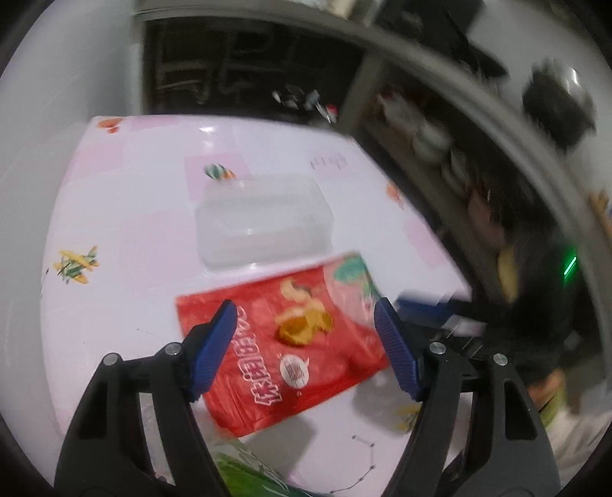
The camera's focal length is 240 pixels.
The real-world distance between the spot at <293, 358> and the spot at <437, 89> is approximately 85 centimeters.
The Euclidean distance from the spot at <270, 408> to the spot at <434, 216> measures 90 centimeters.
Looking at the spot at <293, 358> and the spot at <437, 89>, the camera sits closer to the spot at <293, 358>.
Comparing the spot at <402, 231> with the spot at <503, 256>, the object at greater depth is the spot at <503, 256>.
